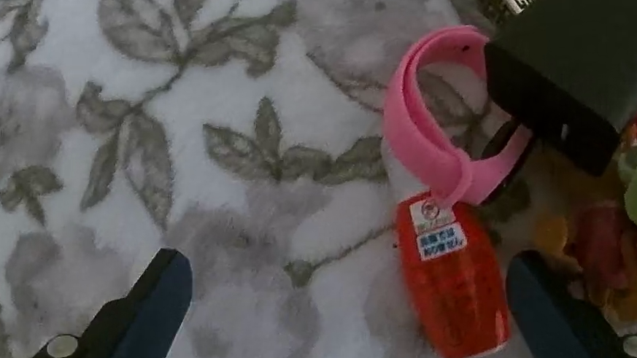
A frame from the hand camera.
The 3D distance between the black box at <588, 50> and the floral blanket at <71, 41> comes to eighteen centimetres.
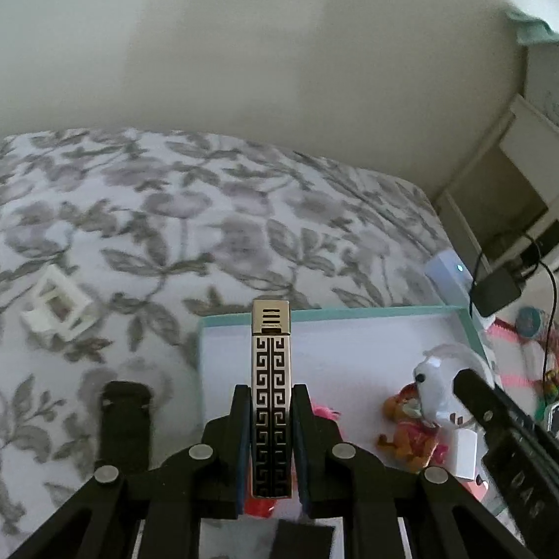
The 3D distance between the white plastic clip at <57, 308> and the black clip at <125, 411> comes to nine centimetres.
